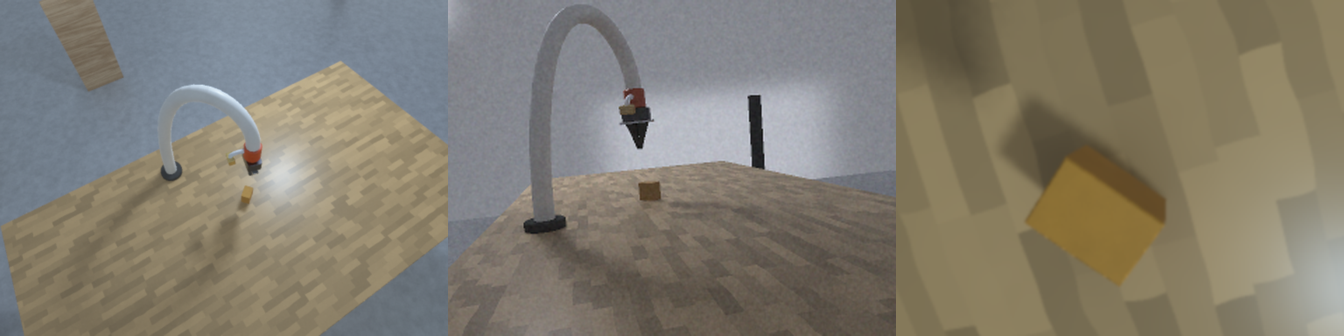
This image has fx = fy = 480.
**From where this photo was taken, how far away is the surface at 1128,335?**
257 millimetres

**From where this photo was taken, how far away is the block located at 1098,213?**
196 millimetres

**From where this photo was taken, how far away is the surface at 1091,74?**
238 millimetres

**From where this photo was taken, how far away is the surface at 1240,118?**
233 millimetres

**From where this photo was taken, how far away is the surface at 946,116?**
249 millimetres

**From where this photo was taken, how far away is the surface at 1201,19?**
228 millimetres

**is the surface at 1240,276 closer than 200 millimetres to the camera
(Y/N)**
N

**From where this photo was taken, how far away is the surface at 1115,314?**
256 millimetres

